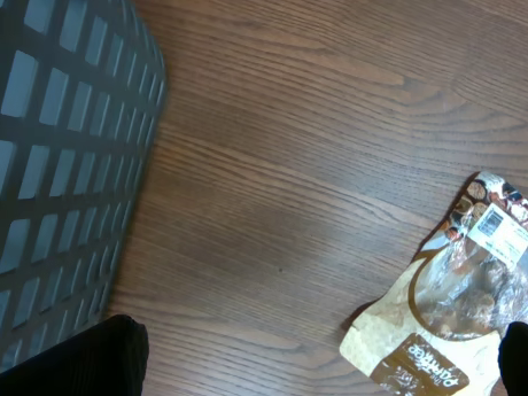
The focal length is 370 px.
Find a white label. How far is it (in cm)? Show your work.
Position in the image: (498, 233)
Edge pixels: (480, 219), (523, 252)
Size in the image = √((523 - 480)² + (252 - 219)²) = 54 px
Actual size ≈ 4.9 cm
Depth = focal length × actual size / size in the image = 370 × 4.9 / 54 = 33.6 cm
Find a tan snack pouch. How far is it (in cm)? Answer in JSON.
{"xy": [501, 272], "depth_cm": 34.4}
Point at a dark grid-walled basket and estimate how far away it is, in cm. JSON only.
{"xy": [60, 78], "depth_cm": 18.0}
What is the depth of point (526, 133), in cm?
37.5
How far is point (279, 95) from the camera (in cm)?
36.4
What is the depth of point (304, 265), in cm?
37.4
